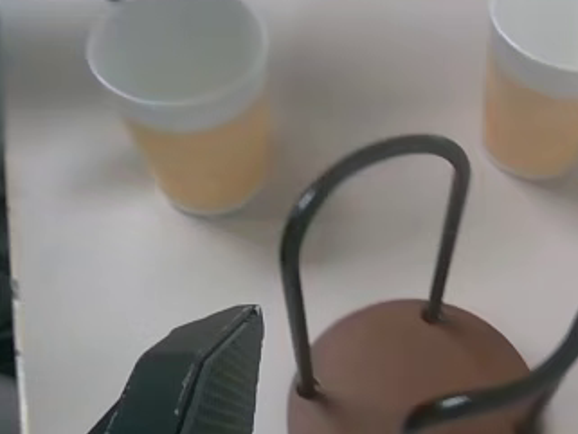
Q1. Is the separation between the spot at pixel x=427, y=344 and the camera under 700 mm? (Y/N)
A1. Y

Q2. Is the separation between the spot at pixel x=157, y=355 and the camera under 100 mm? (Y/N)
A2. Y

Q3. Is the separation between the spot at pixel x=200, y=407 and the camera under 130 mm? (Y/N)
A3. Y

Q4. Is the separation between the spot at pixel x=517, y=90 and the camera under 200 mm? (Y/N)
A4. N

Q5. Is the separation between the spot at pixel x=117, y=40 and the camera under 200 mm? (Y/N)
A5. N

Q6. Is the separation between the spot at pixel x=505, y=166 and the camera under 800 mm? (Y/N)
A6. Y

